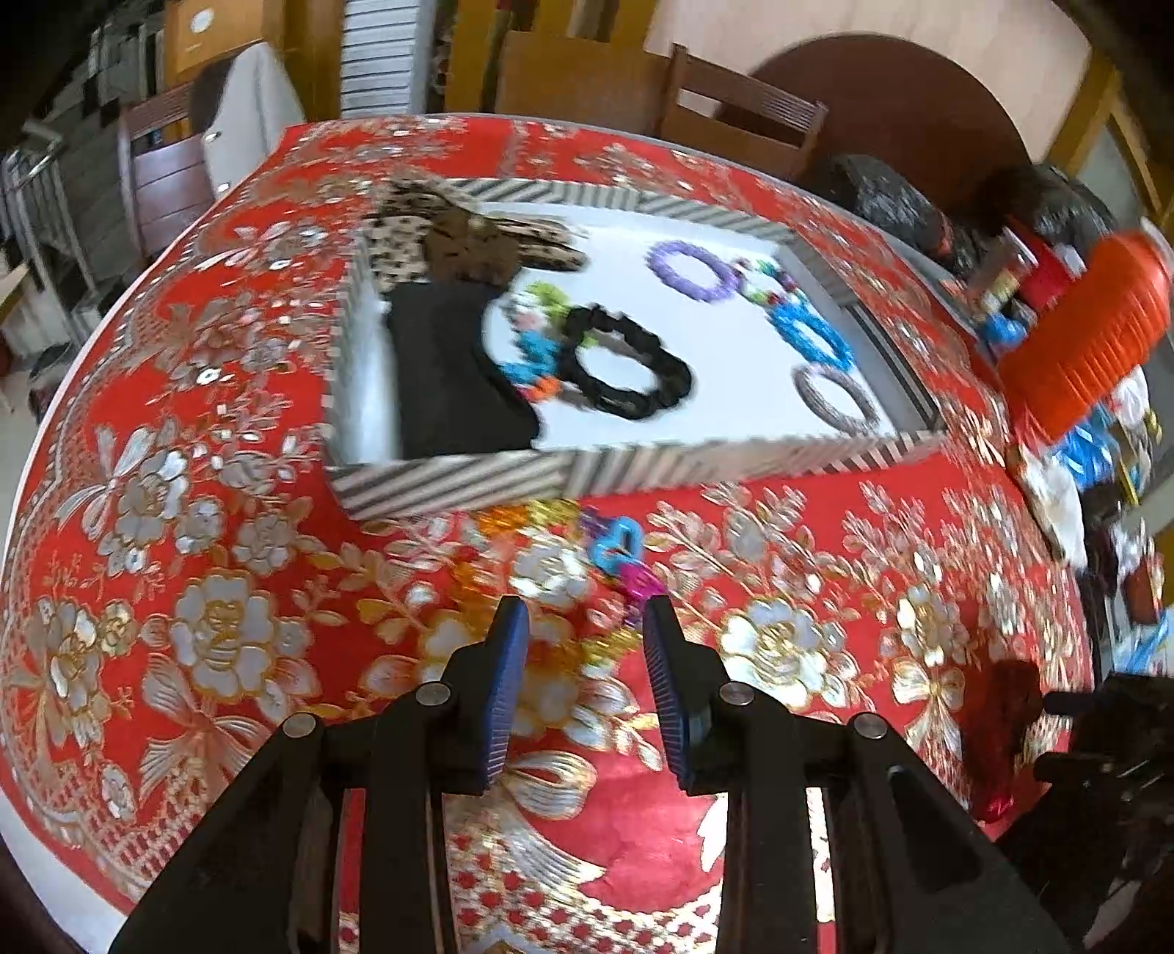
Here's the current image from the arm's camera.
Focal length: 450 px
**Question:** Suppose the image were accidentally flipped left-to-right. On which side of centre would the red floral cloth seen at 817,610 then be, right or left?
Options: left | right
**Answer:** left

**Question:** Starting from the middle of the photo, should the arm slide right or left to touch the red floral cloth seen at 817,610?
Options: left | right
**Answer:** right

